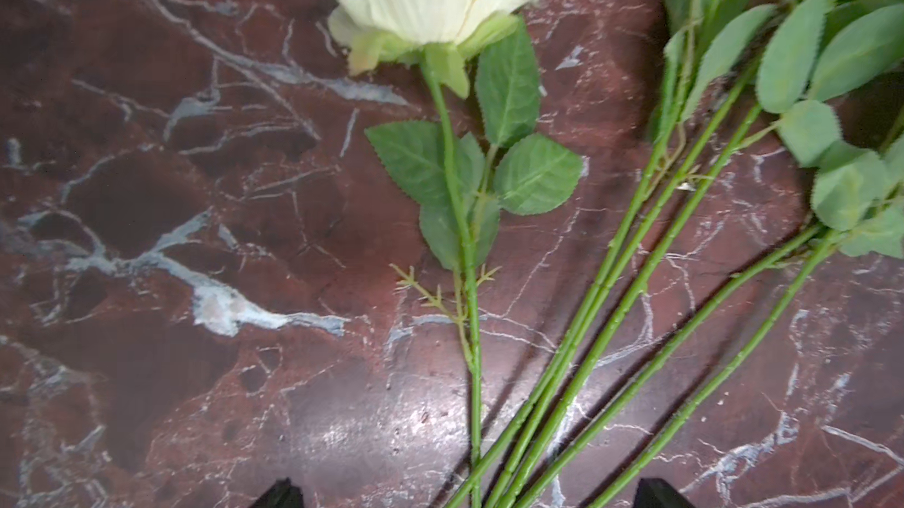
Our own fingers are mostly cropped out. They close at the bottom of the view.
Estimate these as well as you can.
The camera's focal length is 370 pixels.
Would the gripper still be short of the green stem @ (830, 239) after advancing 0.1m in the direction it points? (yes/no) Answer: yes
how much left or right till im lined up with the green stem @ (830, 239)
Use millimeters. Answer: right by 221mm
